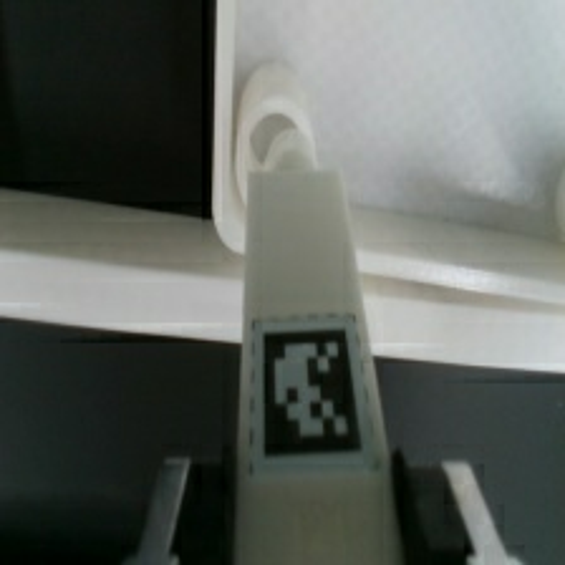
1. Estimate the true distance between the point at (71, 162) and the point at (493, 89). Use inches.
7.9 inches
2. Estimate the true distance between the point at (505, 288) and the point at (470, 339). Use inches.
0.9 inches
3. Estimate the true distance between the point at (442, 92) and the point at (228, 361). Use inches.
5.5 inches
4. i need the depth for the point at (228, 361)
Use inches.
9.1 inches
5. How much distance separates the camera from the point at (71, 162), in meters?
0.191 meters
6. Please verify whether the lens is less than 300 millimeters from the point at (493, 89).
yep
